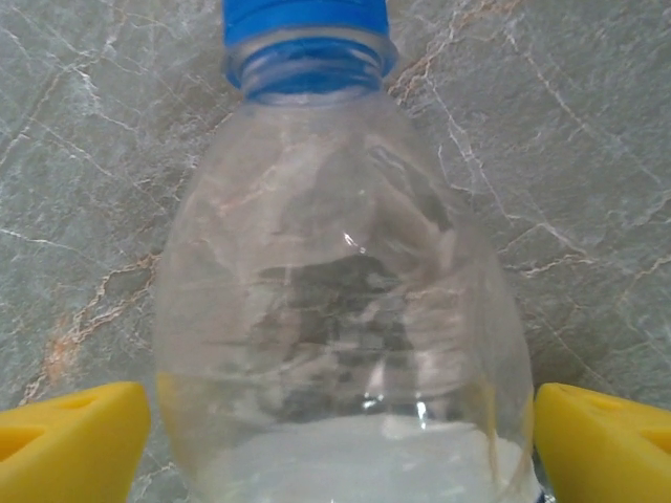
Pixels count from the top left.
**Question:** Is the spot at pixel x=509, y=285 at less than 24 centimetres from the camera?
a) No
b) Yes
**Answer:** b)

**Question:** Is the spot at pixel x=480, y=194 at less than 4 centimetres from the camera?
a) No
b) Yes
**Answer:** a)

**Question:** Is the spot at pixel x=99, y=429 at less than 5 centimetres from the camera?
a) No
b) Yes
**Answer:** a)

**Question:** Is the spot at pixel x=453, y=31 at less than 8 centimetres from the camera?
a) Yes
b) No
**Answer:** b)

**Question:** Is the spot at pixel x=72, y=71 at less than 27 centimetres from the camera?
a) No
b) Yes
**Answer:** b)

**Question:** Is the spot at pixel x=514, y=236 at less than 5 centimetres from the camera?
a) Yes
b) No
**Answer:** b)

